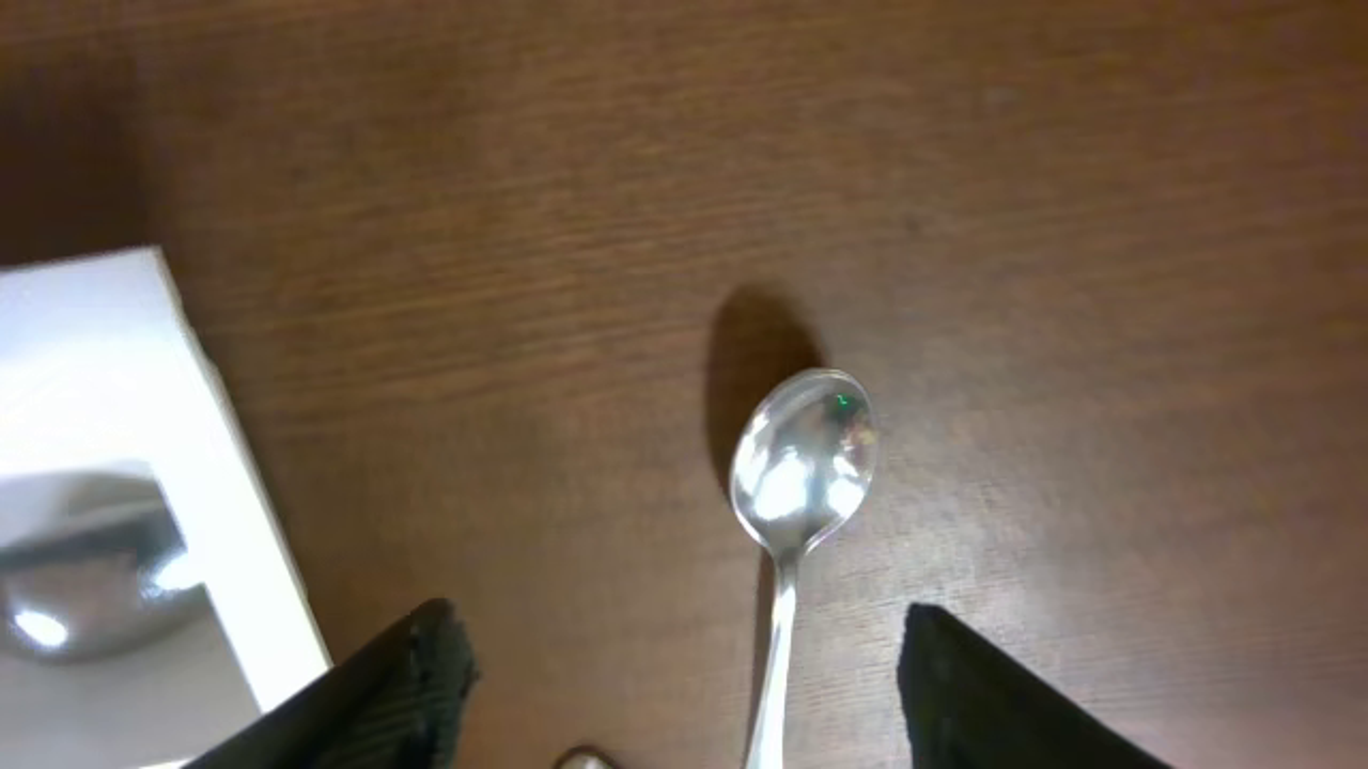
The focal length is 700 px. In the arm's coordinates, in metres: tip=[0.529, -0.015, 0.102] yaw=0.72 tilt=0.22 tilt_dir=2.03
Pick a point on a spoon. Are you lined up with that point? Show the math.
Spoon: at (809, 438)
Spot straight below the gripper: (657, 424)
Error right in the image ≈ 0.042 m
Error up in the image ≈ -0.002 m
Image right, in the arm's axes = (cos(yaw), sin(yaw)) = (cos(0.72), sin(0.72)) = (0.752, 0.659)
Image up, in the arm's axes = (-sin(yaw), cos(yaw)) = (-0.659, 0.752)
Move = error right · image right + error up · image up = 0.042 · (0.752, 0.659) + (-0.002) · (-0.659, 0.752) = (0.033, 0.026) m
Goal = tip + move = (0.529, -0.015) + (0.033, 0.026) = (0.562, 0.011) m
Distance to move = √(0.033² + 0.026²) = 0.042 m
Lined up (within 0.02 m)? 0.042 ≥ 0.02, so no
